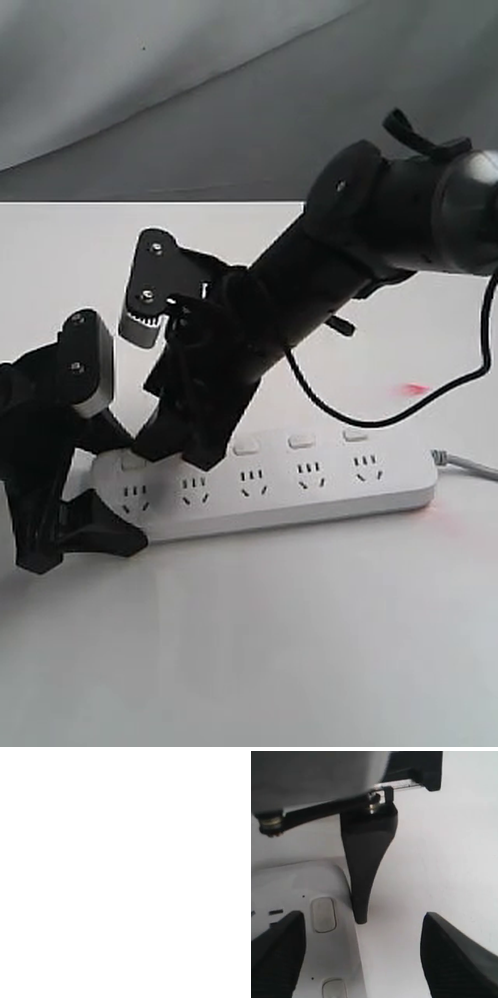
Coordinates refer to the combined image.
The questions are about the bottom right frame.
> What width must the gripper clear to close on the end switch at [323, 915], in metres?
Around 0.013 metres across.
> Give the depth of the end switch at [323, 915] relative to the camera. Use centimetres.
About 15.0 centimetres.
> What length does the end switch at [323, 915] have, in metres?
It's about 0.019 metres long.
